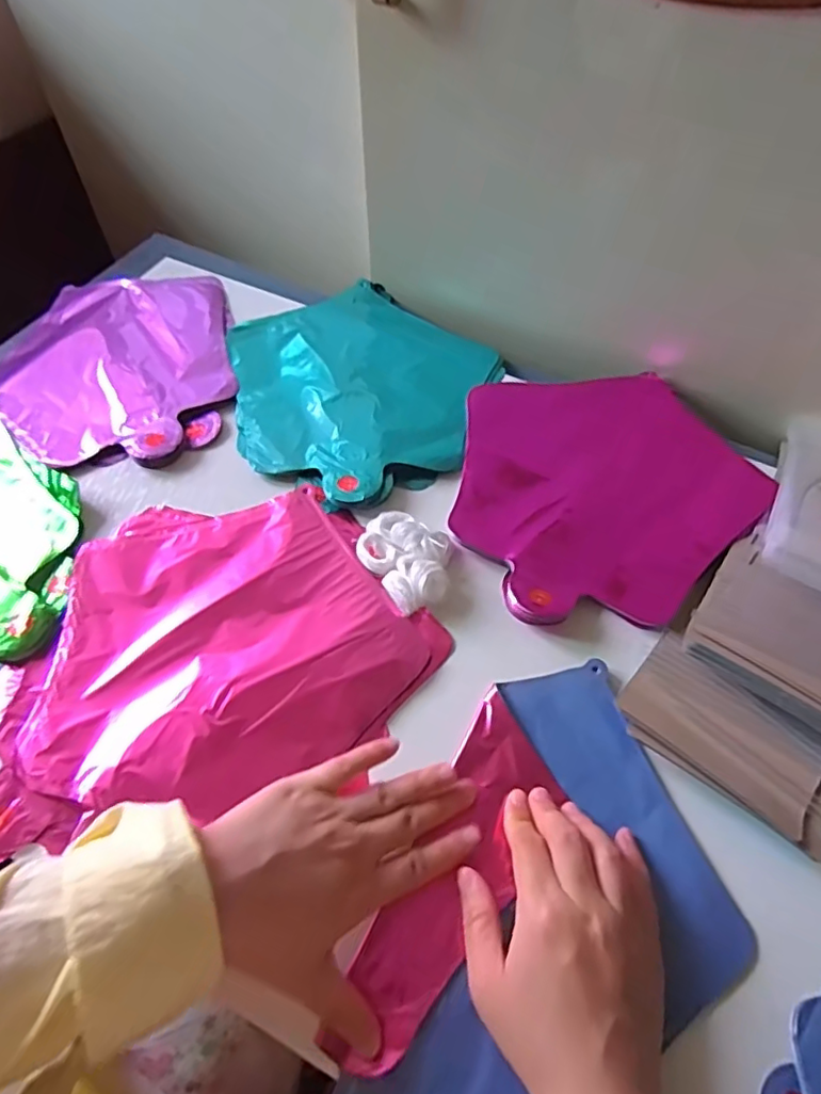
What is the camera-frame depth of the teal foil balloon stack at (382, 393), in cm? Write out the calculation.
Opposite edges: (233, 372), (503, 372)
Real span across the line of sight ≈ 23.1 cm
Span in the image = 503 − 233 = 270 px
Focal length ≈ 640 px
Depth = focal length × real span ÷ span in the image = 640 × 23.1 ÷ 270 = 54.8 cm
